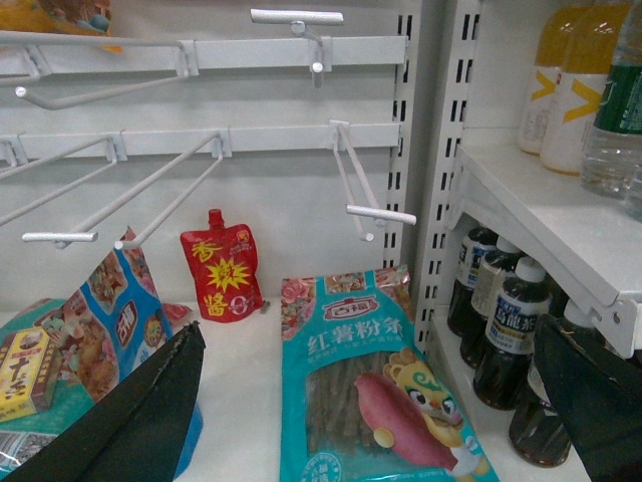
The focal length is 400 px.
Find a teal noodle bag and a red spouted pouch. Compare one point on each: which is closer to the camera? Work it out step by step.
Teal noodle bag: at (368, 414), depth: about 40.6 cm
Red spouted pouch: at (222, 255), depth: about 56.0 cm
Depths: 40.6 < 56.0
Closer: teal noodle bag
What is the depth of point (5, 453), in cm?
38.0
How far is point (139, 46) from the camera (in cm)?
44.0
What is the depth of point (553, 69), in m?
0.437
